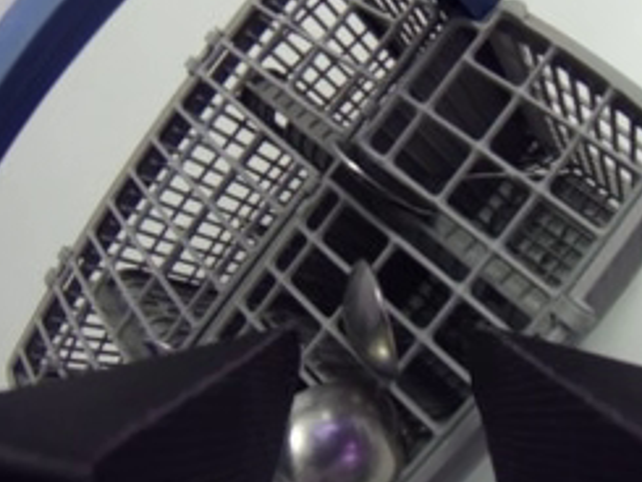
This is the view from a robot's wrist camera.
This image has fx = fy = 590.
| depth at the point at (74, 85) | 453 mm |
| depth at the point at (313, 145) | 166 mm |
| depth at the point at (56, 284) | 212 mm |
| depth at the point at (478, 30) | 147 mm |
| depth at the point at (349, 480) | 126 mm |
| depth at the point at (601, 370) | 71 mm |
